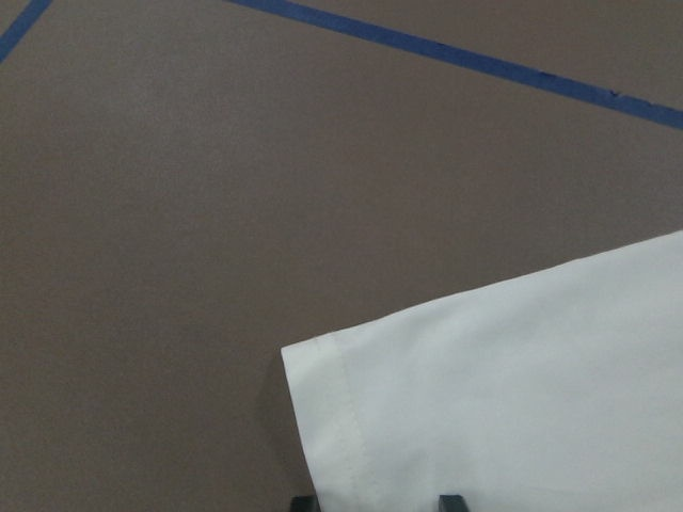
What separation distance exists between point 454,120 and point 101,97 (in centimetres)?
15.2

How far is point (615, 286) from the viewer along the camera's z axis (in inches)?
6.96

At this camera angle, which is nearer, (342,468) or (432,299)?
(342,468)

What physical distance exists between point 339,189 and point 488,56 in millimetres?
94

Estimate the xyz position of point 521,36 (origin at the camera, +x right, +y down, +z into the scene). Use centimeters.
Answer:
(8.1, -10.0, 22.3)

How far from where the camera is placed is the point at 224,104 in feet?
0.698

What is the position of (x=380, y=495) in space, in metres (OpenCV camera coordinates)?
(0.012, 0.073, 0.153)

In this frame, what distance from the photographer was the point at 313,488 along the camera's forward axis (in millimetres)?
155

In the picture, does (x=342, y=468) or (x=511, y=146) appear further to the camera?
(x=511, y=146)

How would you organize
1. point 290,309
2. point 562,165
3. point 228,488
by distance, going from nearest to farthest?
1. point 228,488
2. point 290,309
3. point 562,165

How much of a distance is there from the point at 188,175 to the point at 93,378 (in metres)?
0.084

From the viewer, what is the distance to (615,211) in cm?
18.9

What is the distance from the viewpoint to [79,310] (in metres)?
0.179

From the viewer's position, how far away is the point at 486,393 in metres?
0.164

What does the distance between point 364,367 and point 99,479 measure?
0.301ft

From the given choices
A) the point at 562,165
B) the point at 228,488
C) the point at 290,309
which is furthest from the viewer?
the point at 562,165

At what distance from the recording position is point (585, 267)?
180 millimetres

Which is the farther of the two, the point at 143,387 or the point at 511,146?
the point at 511,146

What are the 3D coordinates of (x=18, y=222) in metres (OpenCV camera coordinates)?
(-0.126, -0.014, 0.193)

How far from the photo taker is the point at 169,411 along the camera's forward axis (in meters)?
0.165

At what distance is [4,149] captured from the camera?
0.207 m

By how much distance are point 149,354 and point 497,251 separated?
0.426ft

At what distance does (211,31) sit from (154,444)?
0.179 meters
